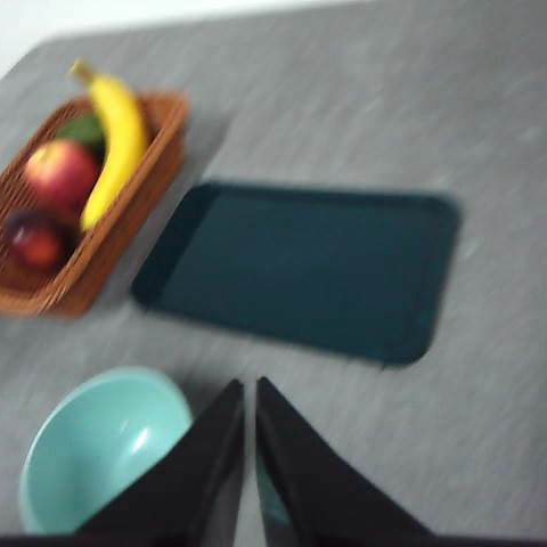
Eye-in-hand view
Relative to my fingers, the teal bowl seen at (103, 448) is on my left.
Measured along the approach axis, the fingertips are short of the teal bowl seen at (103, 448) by 20cm.
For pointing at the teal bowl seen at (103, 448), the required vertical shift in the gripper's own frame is down.
